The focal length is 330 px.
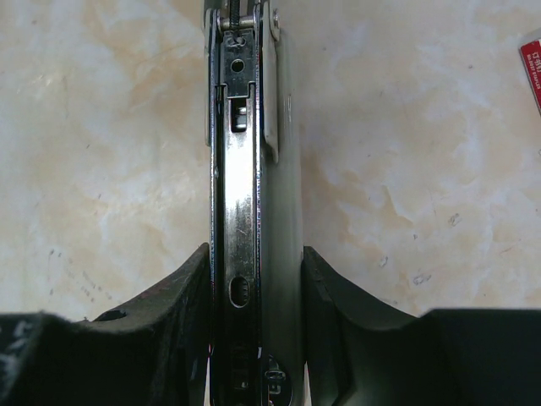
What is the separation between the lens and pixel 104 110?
0.539 ft

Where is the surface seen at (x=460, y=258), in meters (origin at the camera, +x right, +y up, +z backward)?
(0.108, -0.030, -0.187)

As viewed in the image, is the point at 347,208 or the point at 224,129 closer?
the point at 224,129

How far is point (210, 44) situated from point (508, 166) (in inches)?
6.84

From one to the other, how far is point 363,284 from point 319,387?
103mm

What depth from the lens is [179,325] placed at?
6.9cm

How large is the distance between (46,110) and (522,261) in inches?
10.67

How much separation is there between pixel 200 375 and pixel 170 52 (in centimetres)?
14.7

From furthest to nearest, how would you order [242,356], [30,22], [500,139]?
[500,139], [30,22], [242,356]

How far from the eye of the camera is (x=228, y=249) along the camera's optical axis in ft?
0.345

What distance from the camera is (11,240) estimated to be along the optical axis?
0.167 m

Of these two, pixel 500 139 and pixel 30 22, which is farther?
pixel 500 139

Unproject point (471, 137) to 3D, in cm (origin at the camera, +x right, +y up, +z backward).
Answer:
(11.0, 3.8, -18.0)

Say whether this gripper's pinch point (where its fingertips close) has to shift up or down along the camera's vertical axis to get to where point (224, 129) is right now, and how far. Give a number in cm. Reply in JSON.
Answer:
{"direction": "up", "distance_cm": 4.5}

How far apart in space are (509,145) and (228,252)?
0.172m

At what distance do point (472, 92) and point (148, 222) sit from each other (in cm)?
18.6

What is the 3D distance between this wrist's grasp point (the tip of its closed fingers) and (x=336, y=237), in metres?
0.050

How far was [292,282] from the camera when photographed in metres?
0.114

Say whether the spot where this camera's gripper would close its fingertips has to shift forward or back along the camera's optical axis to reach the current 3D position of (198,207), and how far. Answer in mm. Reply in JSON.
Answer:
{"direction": "forward", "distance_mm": 24}

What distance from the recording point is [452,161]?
0.181 metres

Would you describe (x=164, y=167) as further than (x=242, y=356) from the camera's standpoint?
Yes

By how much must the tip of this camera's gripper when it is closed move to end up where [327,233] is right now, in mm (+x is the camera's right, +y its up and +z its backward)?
(35, 5, -31)

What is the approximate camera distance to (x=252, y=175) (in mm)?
106

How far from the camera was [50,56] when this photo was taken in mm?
160

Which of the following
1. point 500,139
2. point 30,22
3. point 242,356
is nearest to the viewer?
point 242,356

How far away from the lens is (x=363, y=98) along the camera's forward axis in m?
0.174

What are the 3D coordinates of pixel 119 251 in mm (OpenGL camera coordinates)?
(-79, -24, -172)
